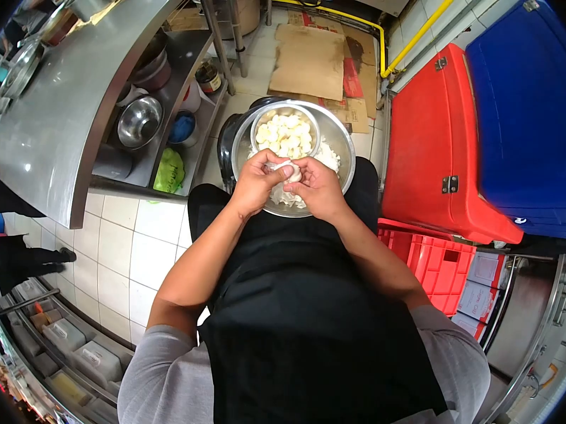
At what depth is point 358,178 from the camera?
0.591 metres

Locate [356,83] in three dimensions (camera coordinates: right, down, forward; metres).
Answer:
(0.448, -0.786, 1.111)

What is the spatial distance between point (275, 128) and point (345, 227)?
1.033ft

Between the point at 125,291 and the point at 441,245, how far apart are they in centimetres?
158.7

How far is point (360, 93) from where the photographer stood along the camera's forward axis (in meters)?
1.110

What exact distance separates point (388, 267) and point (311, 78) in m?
1.139

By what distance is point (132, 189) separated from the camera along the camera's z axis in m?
0.459

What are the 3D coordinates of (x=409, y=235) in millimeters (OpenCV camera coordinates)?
(454, 87, 687)

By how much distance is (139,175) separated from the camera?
0.535 m

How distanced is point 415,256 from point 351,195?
33.3 cm

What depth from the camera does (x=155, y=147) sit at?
55.0 centimetres

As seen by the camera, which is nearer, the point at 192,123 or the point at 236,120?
the point at 236,120

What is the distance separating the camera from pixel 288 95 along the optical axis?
111.9 cm

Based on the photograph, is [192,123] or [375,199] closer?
[375,199]

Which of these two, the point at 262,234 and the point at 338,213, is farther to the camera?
the point at 262,234

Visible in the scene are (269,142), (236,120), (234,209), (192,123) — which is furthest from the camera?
(192,123)

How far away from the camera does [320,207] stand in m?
0.408

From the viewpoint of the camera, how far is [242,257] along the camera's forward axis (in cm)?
44.1

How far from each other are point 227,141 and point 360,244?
439 millimetres

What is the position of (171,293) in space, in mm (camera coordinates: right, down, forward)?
(-201, 148, 337)

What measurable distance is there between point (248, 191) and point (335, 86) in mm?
1064

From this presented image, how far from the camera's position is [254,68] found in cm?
110.4

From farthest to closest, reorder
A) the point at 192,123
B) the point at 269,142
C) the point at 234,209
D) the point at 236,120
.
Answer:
the point at 192,123 → the point at 236,120 → the point at 269,142 → the point at 234,209
